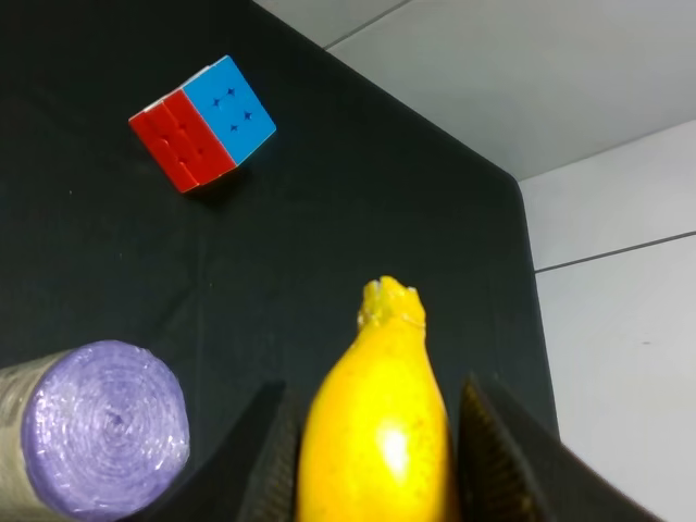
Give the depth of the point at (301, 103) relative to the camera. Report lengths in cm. 56 cm
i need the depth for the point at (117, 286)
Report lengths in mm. 378 mm
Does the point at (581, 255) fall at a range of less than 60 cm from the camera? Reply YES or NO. NO
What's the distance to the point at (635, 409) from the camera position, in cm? 71 cm
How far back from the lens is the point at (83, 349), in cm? 24 cm
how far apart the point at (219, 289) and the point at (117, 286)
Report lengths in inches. 3 in
